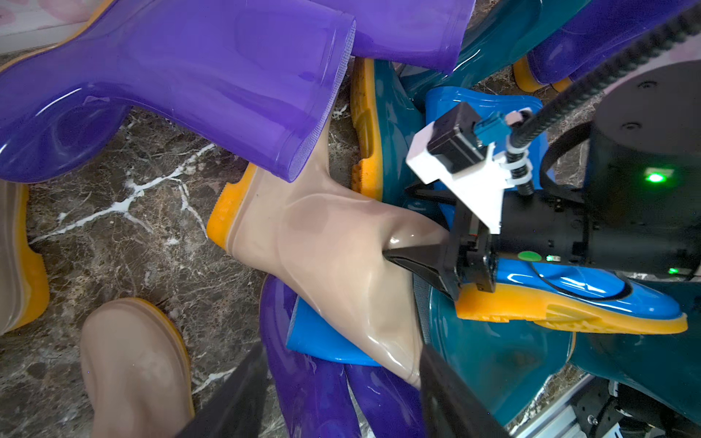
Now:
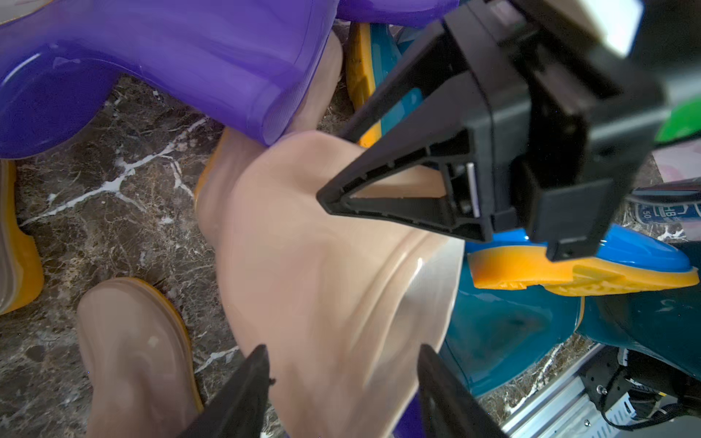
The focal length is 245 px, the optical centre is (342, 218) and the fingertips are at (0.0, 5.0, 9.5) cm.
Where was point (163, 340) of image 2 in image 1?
[164, 361]
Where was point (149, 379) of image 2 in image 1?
[149, 400]
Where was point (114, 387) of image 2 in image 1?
[115, 409]
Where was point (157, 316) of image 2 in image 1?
[159, 337]
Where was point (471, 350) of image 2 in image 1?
[477, 387]
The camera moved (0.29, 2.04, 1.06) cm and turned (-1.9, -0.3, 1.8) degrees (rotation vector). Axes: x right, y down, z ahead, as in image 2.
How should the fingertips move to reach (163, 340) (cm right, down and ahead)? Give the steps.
In image 1: (164, 361)
Lens distortion: small, but non-square pixels can throw off triangulation
Depth ≈ 24.4 cm
Right of the camera ≈ -17.8 cm
Down from the camera ≈ 11.4 cm
From the fingertips = (right, down, depth) - fingertips = (-17.8, 11.4, 24.4) - (0.0, 5.0, 9.5) = (-17.8, 6.4, 14.9) cm
Is that point where the fingertips would close? no
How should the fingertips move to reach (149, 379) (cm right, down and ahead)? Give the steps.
In image 1: (149, 400)
Lens distortion: small, but non-square pixels can throw off triangulation
Depth ≈ 22.7 cm
Right of the camera ≈ -17.9 cm
Down from the camera ≈ 14.0 cm
From the fingertips = (right, down, depth) - fingertips = (-17.9, 14.0, 22.7) - (0.0, 5.0, 9.5) = (-17.9, 9.0, 13.2) cm
Is that point where the fingertips would close? no
